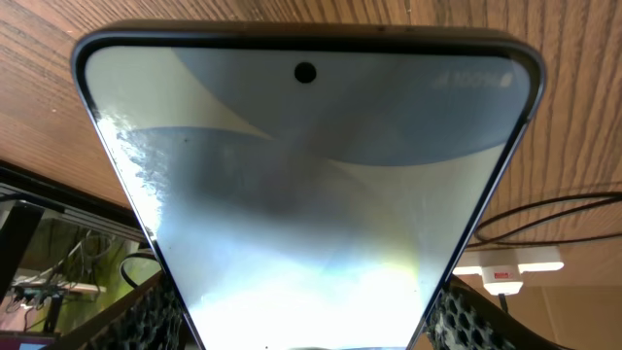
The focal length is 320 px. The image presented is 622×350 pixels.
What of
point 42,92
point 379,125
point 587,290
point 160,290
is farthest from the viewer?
point 587,290

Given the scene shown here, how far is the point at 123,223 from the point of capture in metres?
0.386

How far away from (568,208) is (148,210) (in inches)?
15.78

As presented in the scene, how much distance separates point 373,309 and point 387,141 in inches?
2.27

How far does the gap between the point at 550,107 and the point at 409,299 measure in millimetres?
175

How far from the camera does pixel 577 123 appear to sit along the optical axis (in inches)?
8.07

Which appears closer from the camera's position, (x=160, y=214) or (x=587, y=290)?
(x=160, y=214)

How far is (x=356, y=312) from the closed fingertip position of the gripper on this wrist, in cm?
1.7

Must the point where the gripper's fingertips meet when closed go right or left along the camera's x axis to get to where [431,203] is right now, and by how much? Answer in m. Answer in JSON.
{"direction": "right", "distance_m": 0.027}

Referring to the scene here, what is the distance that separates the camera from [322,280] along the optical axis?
0.285 feet

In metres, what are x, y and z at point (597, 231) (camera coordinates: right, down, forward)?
(0.357, 0.070, 0.390)

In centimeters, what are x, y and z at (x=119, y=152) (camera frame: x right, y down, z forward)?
(-4.0, -0.5, 6.4)

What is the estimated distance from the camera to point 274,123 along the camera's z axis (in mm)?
60

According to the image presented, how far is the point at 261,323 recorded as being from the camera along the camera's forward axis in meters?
0.103

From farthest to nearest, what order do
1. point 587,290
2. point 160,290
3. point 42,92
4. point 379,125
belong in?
point 587,290, point 42,92, point 160,290, point 379,125

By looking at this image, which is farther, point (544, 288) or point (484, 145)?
point (544, 288)

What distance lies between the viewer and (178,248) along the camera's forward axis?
0.268 ft

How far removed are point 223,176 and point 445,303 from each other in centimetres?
6.7

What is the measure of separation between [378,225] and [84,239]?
5.002 feet

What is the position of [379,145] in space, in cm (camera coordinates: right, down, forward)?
(1.3, -0.6, 6.2)

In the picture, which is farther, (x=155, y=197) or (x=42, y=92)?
(x=42, y=92)

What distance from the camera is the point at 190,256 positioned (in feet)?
0.273

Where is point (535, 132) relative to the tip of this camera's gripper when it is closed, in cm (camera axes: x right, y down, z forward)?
(15.5, -6.3, 12.0)

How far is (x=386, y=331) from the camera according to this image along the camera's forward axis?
0.334 ft

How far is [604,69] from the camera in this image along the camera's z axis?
0.539 feet

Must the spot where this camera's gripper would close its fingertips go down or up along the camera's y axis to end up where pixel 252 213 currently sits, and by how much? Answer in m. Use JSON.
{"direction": "up", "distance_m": 0.025}
